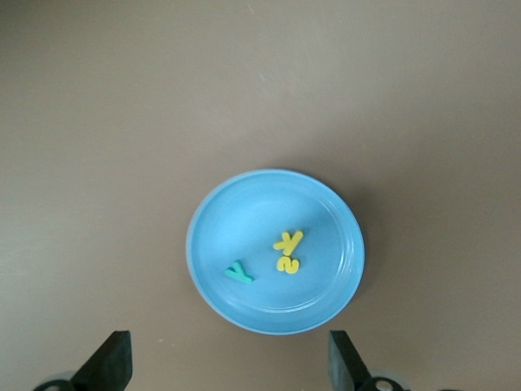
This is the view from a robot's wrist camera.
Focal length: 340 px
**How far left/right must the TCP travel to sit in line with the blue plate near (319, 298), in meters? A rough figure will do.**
Something like 0.09 m to the right.

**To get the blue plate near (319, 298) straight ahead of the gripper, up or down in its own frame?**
Shift down.

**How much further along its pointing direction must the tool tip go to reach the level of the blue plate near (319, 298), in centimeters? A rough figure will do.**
Roughly 22 cm.

